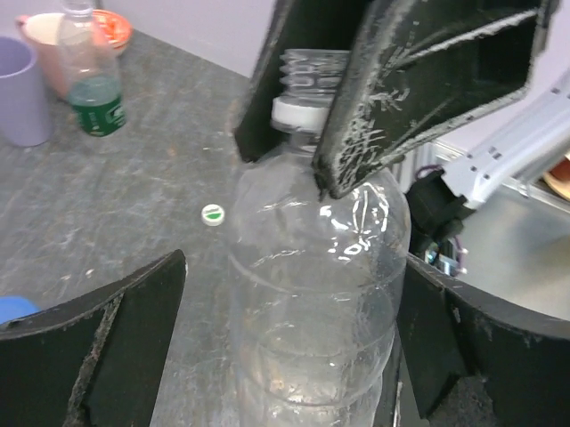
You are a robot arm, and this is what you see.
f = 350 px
Suppose a sheet of paper hides the photo's left half. Would most of the bottle near x=90, y=66 be hidden? Format: JSON
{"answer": "yes"}

Would it be accurate to say the blue cap near x=14, y=307 is farther from the camera than the bottle near x=90, y=66? Format: JSON
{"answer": "no"}

Would the NumPy slice img[:, :img.shape[1] // 2] include the blue cap near x=14, y=307? Format: JSON
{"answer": "yes"}

Measuring the gap starting at the bottle near x=90, y=66 and ending at the gripper, which direction would the ruler point, from the camera's view, left or right? Format: JSON
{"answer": "right"}

